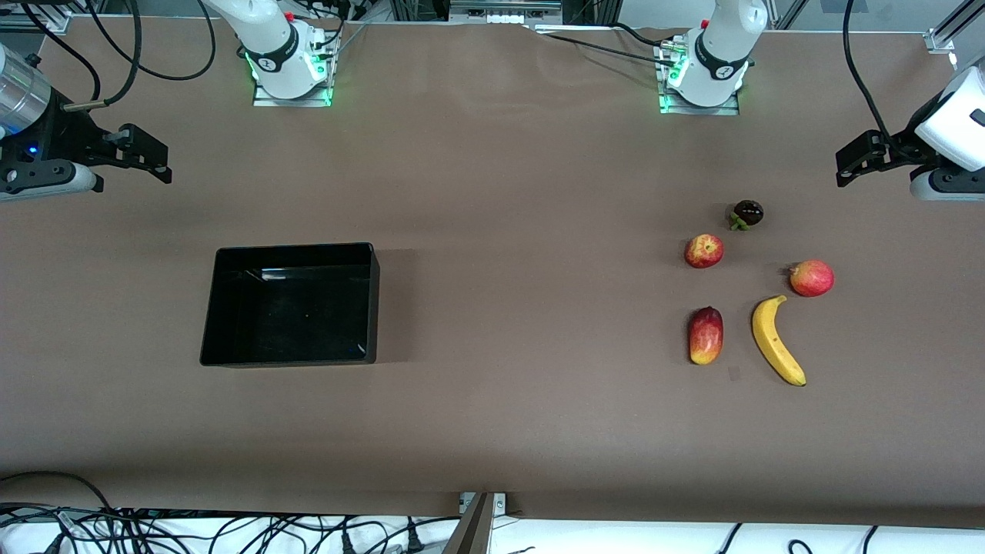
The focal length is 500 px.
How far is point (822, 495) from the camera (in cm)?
97.1
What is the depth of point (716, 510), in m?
0.960
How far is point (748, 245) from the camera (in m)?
1.140
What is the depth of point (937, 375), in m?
1.044
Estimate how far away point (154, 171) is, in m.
0.649
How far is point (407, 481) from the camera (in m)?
0.976
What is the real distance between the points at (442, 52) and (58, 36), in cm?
101.8
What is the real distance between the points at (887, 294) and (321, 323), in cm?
123.6
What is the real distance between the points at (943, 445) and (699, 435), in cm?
48.6
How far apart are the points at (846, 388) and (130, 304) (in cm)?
153.1
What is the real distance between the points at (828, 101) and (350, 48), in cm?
122.7
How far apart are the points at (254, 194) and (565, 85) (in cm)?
80.1
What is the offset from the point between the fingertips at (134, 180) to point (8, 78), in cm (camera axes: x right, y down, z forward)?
3.8, -5.3, -21.5
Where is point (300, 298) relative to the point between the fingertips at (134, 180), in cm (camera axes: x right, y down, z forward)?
6.9, 17.7, 40.8
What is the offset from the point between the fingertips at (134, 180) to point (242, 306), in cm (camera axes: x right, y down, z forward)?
-5.4, 19.5, 40.3
